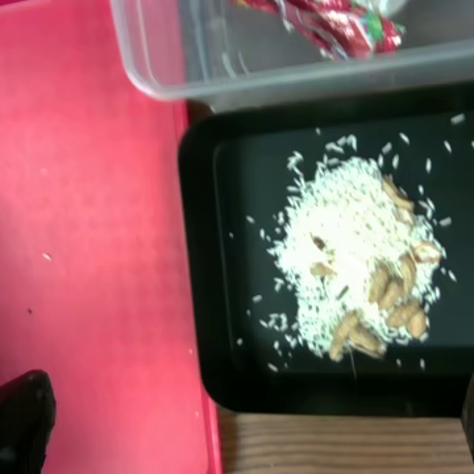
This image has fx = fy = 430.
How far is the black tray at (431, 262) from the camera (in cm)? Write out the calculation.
Physical size ≈ 18.9 cm
Edges: (431, 88), (431, 415)
Size in the image = 415 − 88 = 327 px
Depth = focal length × physical size / size in the image = 430 × 18.9 / 327 = 24.9 cm
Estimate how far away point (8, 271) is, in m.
0.34
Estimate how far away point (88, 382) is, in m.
0.34
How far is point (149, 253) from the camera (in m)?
0.31
